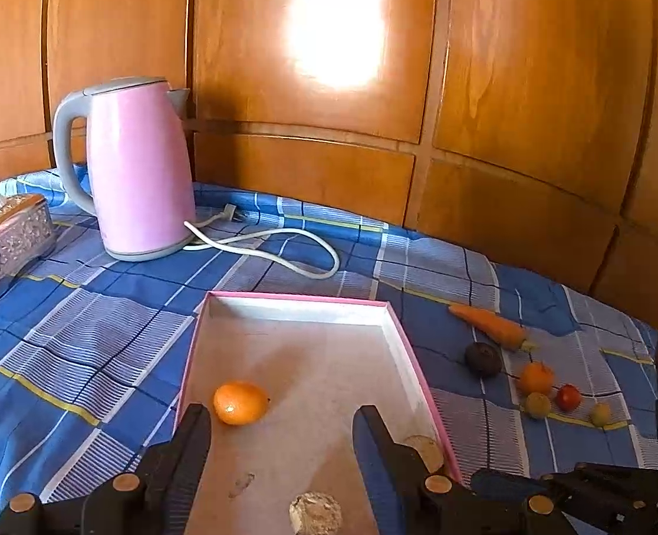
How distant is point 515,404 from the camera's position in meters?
0.311

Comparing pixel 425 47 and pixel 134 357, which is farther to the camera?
pixel 425 47

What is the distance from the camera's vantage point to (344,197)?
22.67 inches

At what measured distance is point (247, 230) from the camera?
0.544m

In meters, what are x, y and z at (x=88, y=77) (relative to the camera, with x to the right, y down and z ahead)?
(-0.444, -0.396, 0.523)

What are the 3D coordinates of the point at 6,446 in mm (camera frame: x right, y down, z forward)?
(-244, 130, 167)

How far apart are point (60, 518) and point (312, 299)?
31.2 cm

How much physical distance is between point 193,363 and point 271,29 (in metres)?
0.490

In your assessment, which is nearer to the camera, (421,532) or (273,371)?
(421,532)

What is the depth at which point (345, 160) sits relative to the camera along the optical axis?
0.549 metres

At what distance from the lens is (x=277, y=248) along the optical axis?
0.499 meters

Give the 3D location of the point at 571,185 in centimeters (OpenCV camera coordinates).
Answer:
(40.1, -14.7, 48.9)

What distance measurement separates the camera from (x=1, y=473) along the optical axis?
0.480ft

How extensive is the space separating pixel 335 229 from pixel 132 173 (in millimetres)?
317

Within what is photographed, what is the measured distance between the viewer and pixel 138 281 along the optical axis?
393 mm

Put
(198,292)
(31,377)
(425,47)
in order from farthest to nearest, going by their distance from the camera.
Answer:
1. (425,47)
2. (198,292)
3. (31,377)

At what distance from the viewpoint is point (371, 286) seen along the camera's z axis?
0.438 metres

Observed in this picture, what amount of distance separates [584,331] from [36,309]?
0.741 m

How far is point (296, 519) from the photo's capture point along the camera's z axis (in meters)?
0.168

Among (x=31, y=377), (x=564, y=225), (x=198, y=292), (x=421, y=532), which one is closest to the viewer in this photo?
(x=421, y=532)

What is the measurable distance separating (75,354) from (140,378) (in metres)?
0.082

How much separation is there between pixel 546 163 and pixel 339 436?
507 millimetres

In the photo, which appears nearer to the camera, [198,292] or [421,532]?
[421,532]
